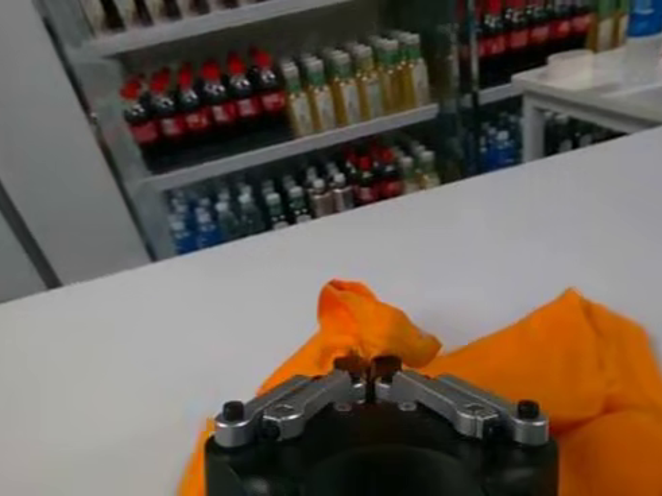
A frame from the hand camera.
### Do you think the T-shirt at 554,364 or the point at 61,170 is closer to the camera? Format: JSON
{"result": "T-shirt at 554,364"}

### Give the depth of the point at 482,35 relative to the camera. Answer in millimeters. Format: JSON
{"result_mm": 1282}

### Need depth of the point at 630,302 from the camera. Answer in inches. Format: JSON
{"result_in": 14.8}

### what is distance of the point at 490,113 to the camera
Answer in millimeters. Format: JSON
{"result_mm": 1512}

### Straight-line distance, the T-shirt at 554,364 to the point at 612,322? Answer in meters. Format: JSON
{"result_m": 0.068}

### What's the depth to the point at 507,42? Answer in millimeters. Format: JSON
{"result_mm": 1302}

